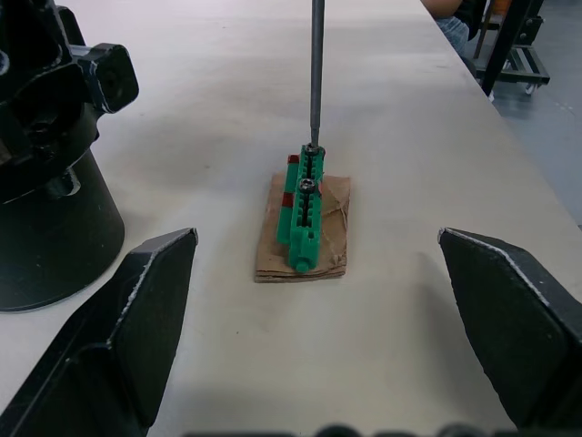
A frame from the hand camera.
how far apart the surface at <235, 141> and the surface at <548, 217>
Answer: 0.127 m.
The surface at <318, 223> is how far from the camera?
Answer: 0.107 m.
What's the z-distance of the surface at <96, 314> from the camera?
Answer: 0.060 m.
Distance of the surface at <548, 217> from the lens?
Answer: 0.125 m.
